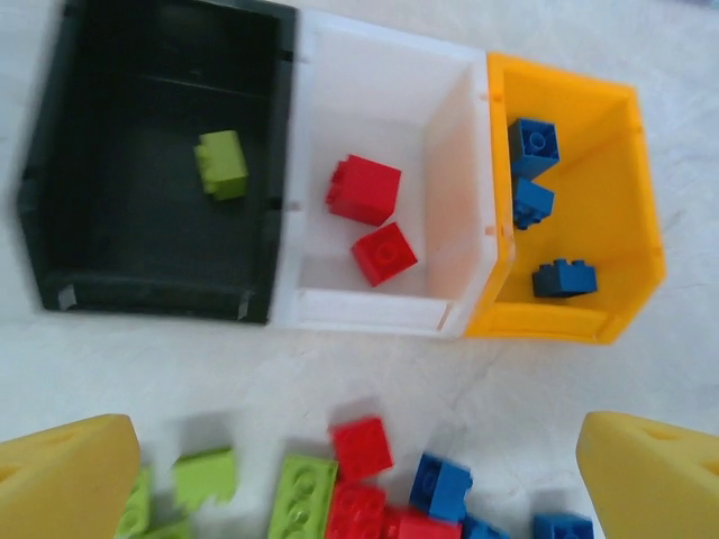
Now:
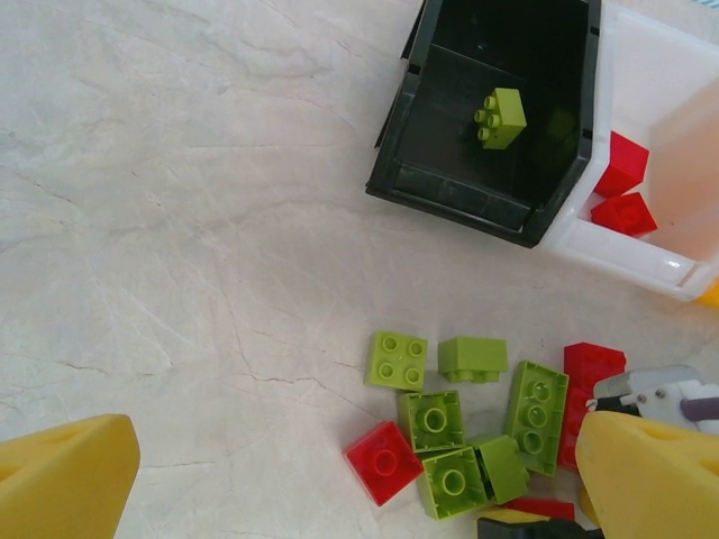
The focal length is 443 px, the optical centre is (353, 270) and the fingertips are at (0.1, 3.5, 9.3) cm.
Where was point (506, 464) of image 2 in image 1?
out of view
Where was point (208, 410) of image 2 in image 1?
out of view
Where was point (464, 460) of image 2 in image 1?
out of view
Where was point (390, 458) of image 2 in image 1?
out of view
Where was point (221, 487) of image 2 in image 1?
out of view
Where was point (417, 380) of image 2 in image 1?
[135, 523]
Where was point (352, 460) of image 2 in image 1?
out of view
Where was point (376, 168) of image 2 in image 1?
[40, 288]
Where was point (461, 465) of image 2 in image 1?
out of view
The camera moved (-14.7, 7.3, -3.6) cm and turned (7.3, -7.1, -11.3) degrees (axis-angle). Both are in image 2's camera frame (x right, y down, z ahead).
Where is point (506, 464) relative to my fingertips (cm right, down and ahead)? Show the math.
Match in image 1: out of view, so can't triangulate
Depth by eye ≈ 24.1 cm
Right of the camera = (x - centre x) · depth / focal length = (506 - 353) · 24.1 / 443 = 8.3 cm
Down from the camera = (y - centre y) · depth / focal length = (464 - 270) · 24.1 / 443 = 10.6 cm
Offset = (right, down, depth) - fingertips = (8.3, 10.6, 24.1) - (0.1, 3.5, 9.3) = (8.2, 7.1, 14.8) cm
Would closing now pinch that exact spot? no
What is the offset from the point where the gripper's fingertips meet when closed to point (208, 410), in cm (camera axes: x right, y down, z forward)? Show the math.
Match in image 1: out of view, so can't triangulate
Depth by eye ≈ 24.9 cm
Right of the camera = (x - centre x) · depth / focal length = (208 - 353) · 24.9 / 443 = -8.2 cm
Down from the camera = (y - centre y) · depth / focal length = (410 - 270) · 24.9 / 443 = 7.9 cm
Offset = (right, down, depth) - fingertips = (-8.2, 7.9, 24.9) - (0.1, 3.5, 9.3) = (-8.3, 4.4, 15.6) cm
Would closing now pinch that exact spot? no
